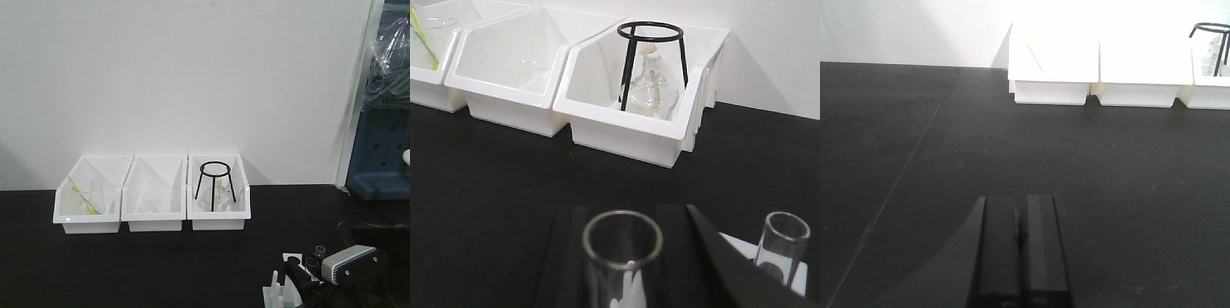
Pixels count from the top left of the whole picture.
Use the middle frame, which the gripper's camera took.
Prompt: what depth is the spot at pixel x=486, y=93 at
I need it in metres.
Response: That's 0.450 metres.

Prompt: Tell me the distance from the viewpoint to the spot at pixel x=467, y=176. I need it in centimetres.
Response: Estimated at 40.1 centimetres.

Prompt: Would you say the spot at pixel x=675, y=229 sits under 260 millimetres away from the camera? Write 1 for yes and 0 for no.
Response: 1

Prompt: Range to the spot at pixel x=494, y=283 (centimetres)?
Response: I'd estimate 29.3 centimetres.

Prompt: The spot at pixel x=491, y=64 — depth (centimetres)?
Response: Close to 52.4 centimetres.

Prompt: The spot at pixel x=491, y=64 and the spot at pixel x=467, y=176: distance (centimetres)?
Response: The distance is about 19.4 centimetres.

